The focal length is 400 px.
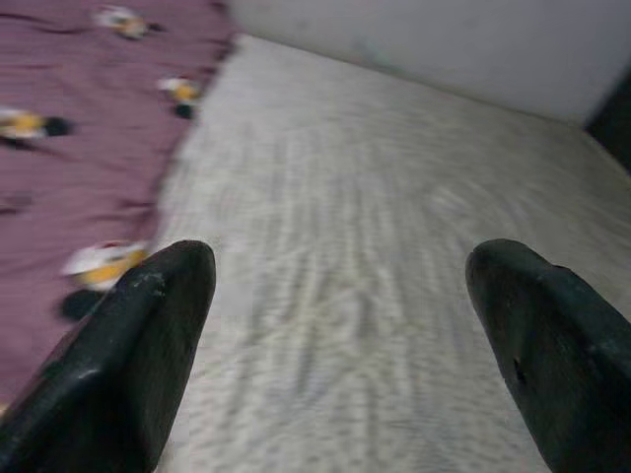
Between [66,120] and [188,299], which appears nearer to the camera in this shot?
[188,299]

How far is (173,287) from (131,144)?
2.088ft

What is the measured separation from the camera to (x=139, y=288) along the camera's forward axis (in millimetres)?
70

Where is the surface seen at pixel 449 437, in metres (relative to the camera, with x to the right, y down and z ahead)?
(0.145, 0.218, 0.435)

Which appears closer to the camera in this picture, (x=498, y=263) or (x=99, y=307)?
(x=99, y=307)

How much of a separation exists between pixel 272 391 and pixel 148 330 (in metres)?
0.39

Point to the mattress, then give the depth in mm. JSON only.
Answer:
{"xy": [394, 246], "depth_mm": 646}

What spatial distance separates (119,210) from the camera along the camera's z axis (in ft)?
1.71

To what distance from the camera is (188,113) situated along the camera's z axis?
0.75 meters

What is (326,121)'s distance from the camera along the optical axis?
896 millimetres

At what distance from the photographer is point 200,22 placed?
961mm

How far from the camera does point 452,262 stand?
658mm

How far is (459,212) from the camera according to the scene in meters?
0.78

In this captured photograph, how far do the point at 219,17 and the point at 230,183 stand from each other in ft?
1.93

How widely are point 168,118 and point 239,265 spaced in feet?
1.14

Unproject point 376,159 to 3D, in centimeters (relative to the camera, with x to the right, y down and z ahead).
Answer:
(12.5, -16.3, 83.5)

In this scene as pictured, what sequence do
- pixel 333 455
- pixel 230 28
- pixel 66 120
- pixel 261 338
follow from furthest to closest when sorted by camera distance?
pixel 230 28
pixel 66 120
pixel 261 338
pixel 333 455

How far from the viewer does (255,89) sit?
91.9 centimetres
